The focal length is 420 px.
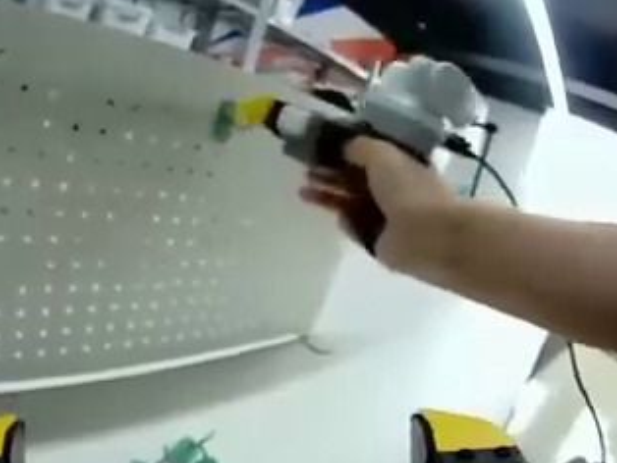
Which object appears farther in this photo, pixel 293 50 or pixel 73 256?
pixel 293 50

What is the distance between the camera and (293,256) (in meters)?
0.60

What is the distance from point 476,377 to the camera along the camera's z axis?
78.4cm

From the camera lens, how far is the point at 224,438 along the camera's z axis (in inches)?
16.35

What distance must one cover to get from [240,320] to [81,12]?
6.550 ft

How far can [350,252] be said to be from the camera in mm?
1405

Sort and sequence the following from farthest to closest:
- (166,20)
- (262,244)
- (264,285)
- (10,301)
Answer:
(166,20) → (264,285) → (262,244) → (10,301)

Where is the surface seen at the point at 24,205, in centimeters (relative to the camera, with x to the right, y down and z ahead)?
(-23.1, -2.2, 28.5)

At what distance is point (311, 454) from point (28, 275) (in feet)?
1.19

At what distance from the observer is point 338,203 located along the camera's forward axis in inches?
13.37

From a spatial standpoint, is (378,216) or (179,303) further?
(179,303)

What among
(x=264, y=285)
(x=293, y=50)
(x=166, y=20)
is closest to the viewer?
(x=264, y=285)

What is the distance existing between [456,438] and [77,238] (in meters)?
0.35

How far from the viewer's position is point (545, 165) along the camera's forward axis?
473.4cm

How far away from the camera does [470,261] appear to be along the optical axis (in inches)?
9.41

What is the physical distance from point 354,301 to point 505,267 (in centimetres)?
75.2

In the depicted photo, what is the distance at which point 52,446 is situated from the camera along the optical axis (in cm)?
29.8

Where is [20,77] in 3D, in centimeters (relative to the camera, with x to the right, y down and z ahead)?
(-21.0, -11.9, 24.4)

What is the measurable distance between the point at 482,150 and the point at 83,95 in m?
2.41

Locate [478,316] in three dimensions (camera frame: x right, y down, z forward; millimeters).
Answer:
(529, 254, 1189)

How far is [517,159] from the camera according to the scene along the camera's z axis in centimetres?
498.0

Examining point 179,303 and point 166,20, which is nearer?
point 179,303

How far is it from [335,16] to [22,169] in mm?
4301
